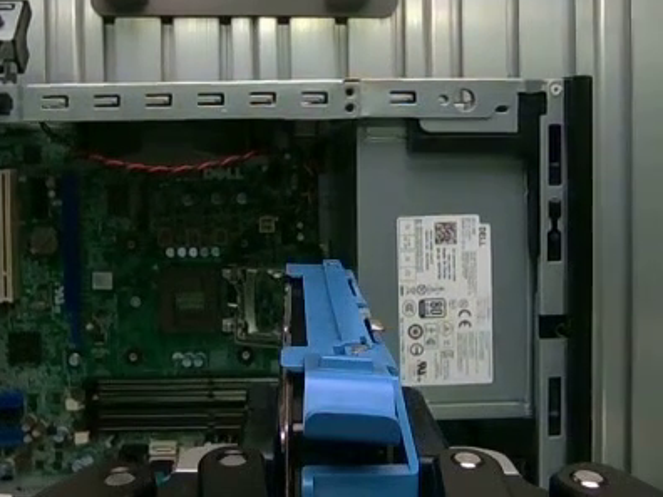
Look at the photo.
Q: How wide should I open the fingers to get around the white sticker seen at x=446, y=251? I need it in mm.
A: Roughly 41 millimeters.
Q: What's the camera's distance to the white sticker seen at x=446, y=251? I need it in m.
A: About 0.298 meters.
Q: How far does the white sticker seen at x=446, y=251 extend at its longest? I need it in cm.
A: 7.6 centimeters, roughly.
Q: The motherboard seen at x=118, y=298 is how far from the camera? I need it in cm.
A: That's 43.6 centimeters.
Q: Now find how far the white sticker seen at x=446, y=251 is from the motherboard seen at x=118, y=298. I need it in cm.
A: Straight line: 23.5 centimeters.
